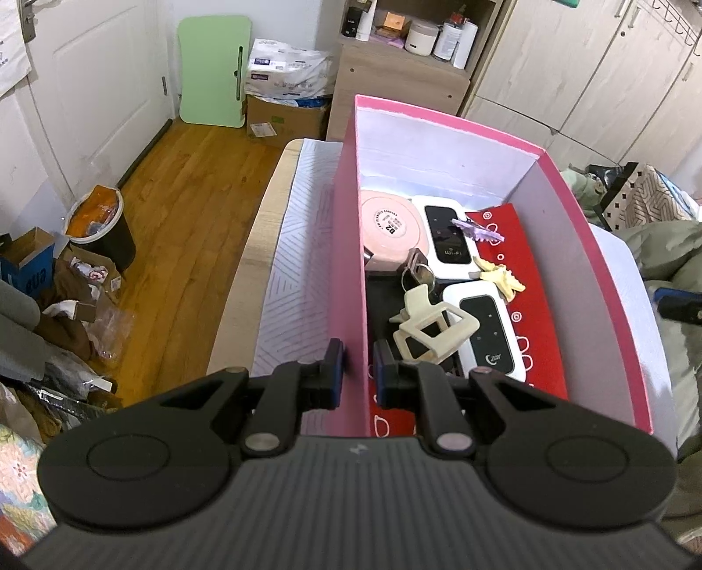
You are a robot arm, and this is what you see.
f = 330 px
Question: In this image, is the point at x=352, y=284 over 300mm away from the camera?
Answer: no

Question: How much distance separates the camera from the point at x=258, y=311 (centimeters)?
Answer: 24.7cm

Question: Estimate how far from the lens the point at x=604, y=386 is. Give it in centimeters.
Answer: 18.7cm

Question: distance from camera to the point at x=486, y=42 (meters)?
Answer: 0.837m

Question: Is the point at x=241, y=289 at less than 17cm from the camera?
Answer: no

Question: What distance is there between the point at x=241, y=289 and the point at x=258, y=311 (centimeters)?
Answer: 2.6cm

